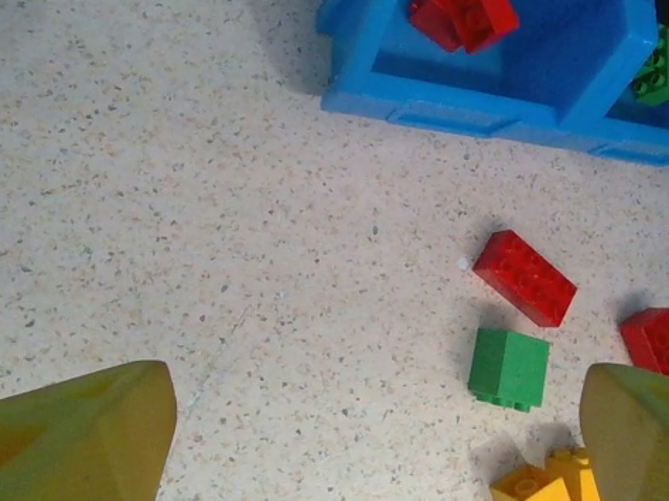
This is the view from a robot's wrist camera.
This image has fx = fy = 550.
Reading the camera's view from left to right, is the gripper reached after the red brick at pixel x=524, y=278?
No.
If I rotate the picture 90 degrees clockwise, is the gripper above or below the red brick at pixel x=524, y=278?
Above.
For the loose green brick at pixel x=508, y=368 to switch to the other side of the gripper, must it move right or left in the camera's view?
Left.
